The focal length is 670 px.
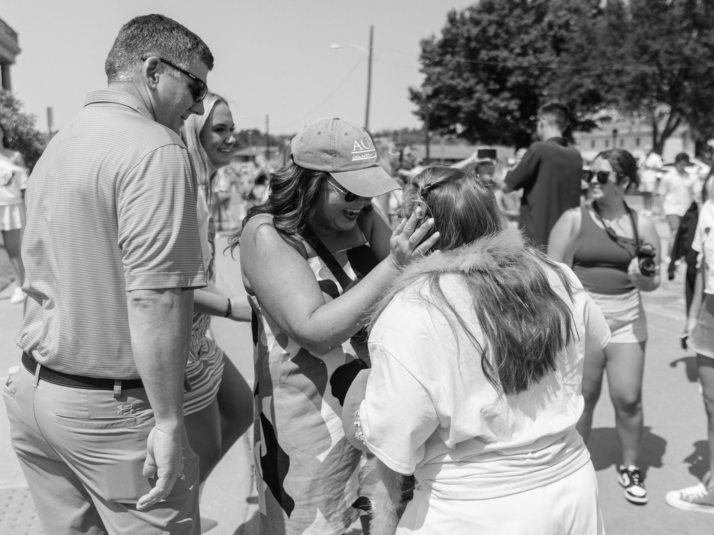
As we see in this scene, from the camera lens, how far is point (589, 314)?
170 centimetres

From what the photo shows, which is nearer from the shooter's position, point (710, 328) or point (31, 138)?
point (710, 328)

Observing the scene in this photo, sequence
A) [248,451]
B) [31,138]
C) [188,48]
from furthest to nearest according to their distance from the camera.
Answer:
[31,138] → [248,451] → [188,48]

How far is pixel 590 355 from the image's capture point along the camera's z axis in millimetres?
3385

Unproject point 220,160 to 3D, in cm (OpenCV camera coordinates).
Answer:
(-59, -47, 294)

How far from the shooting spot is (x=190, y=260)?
5.53 feet

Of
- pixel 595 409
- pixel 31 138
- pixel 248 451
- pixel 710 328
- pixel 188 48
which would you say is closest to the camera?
pixel 188 48

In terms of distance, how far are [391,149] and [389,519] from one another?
6.19m

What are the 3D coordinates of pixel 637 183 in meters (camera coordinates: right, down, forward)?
(1.46, -0.44, 3.48)

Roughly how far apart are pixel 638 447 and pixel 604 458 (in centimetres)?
44

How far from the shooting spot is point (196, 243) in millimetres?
1711

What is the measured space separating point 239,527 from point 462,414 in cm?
199

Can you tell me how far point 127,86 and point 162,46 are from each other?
146mm

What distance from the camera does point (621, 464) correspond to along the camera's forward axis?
3553 millimetres

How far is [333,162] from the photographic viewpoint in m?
1.94

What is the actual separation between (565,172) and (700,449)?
7.39 feet

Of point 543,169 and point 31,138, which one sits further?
point 31,138

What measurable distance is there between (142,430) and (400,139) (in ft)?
206

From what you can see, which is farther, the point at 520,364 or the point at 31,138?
the point at 31,138

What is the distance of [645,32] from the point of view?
28.4m

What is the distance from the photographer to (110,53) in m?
1.90

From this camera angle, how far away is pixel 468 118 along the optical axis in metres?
40.9

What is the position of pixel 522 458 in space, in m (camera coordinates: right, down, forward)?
(0.38, 0.44, 1.56)
